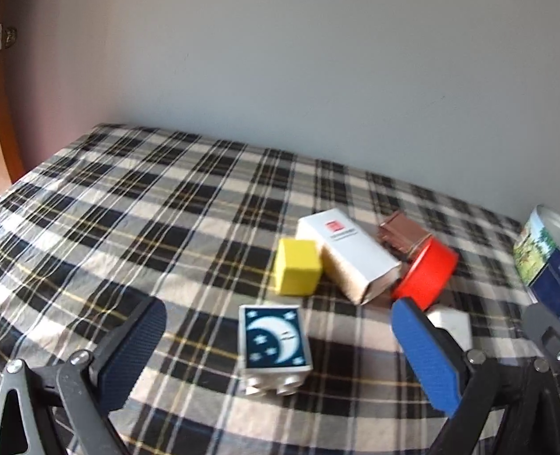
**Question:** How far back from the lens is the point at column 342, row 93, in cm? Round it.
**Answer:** 32 cm

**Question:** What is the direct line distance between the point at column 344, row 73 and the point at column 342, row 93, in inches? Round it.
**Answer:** 1 in

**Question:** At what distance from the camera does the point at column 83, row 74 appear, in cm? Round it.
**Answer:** 33 cm

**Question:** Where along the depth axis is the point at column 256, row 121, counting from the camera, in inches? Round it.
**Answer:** 14 in

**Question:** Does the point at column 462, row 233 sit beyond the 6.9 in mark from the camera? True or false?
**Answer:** true

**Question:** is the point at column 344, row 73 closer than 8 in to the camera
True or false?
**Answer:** false

